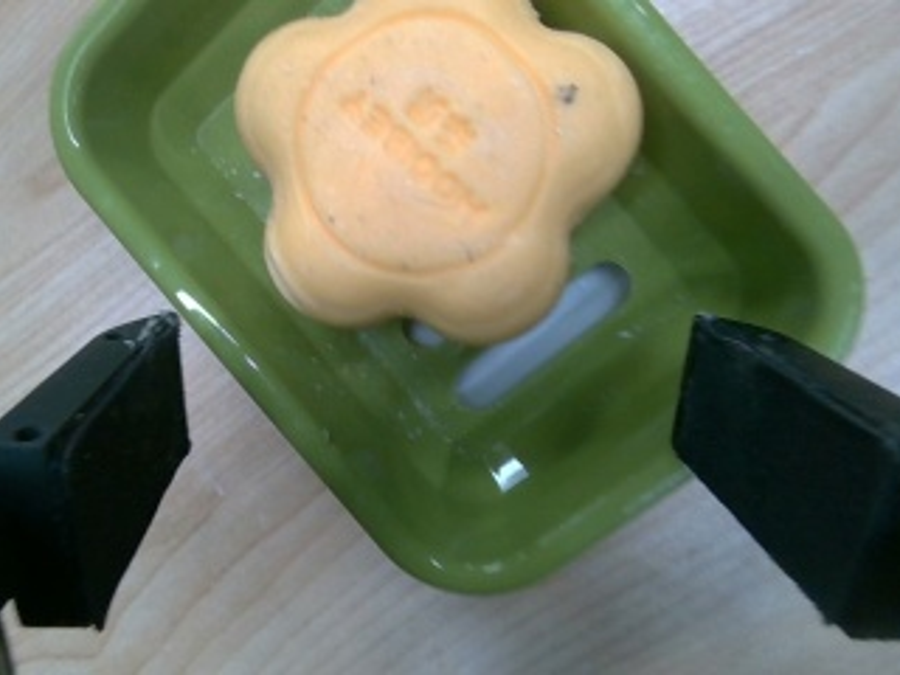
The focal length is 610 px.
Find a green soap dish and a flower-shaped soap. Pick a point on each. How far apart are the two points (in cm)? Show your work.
Green soap dish: pixel (482, 487), depth ≈ 13.2 cm
Flower-shaped soap: pixel (440, 119), depth ≈ 8.5 cm
Gap in the image plane ≈ 6.5 cm
Depth gap = 13.2 - 8.5 = 4.7 cm
Total distance = √(gap in the image plane² + depth gap²) = √(6.5² + 4.7²) = 8.0 cm
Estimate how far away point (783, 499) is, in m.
0.073
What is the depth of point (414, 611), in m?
0.152
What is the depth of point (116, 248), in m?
0.151
